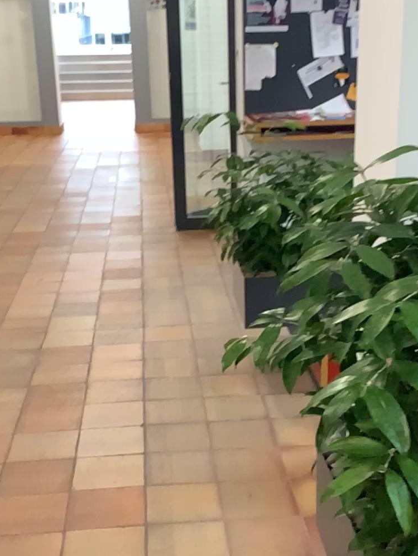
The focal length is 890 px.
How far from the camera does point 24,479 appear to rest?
3.09 m

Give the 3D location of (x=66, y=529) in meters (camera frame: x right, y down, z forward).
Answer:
(-0.45, 0.79, 2.77)

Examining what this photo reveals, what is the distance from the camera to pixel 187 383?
12.7ft

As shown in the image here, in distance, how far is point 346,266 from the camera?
65.6 inches

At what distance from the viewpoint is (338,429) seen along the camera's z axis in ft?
4.89

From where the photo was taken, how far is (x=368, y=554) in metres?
1.62

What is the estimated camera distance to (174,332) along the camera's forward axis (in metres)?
4.46

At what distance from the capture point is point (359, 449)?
1443 millimetres

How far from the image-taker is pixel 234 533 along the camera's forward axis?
273 cm

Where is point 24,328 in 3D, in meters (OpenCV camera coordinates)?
(-0.95, 0.26, 4.64)

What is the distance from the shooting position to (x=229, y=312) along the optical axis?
14.3 feet
